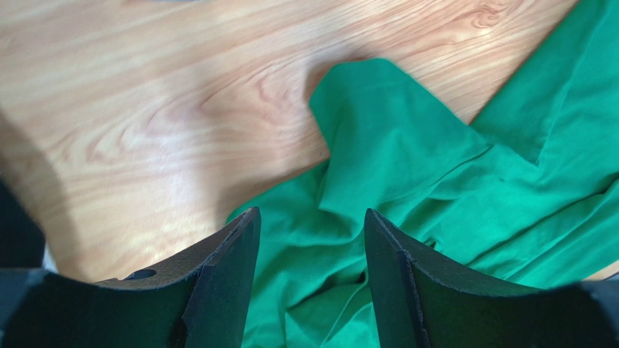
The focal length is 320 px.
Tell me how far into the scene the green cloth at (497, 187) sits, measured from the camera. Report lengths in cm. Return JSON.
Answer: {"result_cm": 29.2}
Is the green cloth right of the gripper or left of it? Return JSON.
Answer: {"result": "right"}
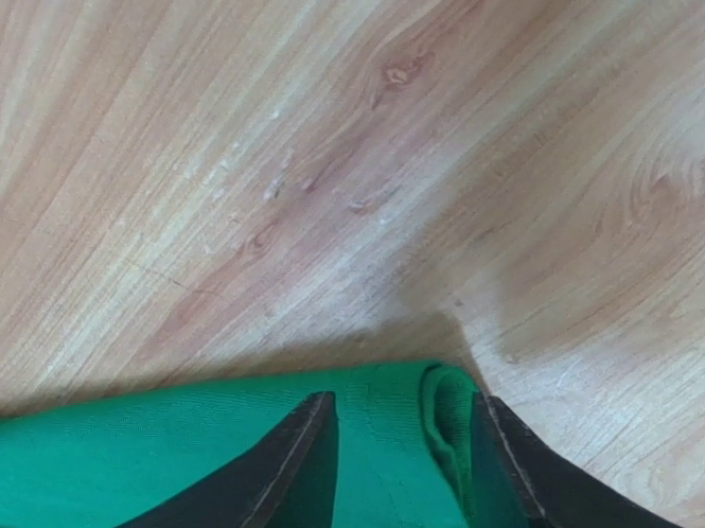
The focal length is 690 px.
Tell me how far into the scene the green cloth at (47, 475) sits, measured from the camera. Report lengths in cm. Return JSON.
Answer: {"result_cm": 22.6}
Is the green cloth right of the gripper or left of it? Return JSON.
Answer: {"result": "left"}
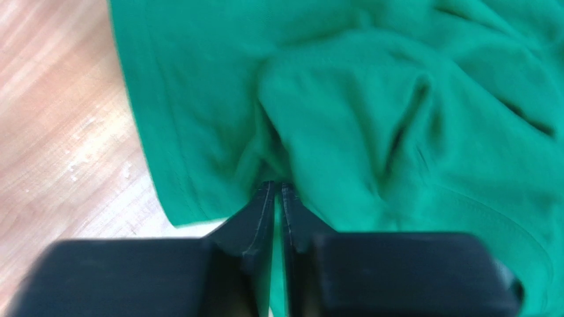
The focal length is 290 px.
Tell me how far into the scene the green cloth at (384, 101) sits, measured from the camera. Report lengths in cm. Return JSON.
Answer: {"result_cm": 14.4}
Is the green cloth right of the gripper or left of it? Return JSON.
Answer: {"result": "right"}
